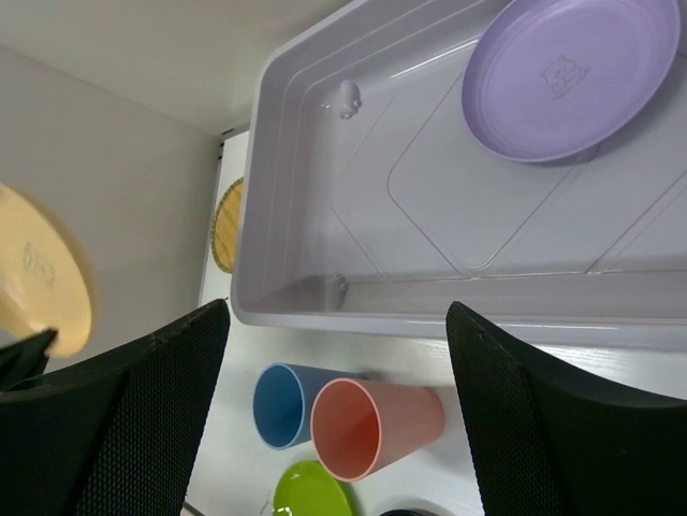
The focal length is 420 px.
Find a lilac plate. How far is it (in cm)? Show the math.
Pixel: (561, 72)
Edges: (464, 81), (661, 81)
Apparent size = 661 − 464 = 197 px
Real size ≈ 19.1 cm
Depth = focal length × real size ÷ apparent size = 420 × 19.1 ÷ 197 = 40.7 cm
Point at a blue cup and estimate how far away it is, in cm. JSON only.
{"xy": [287, 387], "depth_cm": 48.6}
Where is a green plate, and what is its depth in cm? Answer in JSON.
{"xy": [306, 491], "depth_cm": 55.2}
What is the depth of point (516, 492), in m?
0.085
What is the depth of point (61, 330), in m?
0.472
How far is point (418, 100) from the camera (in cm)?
54.9
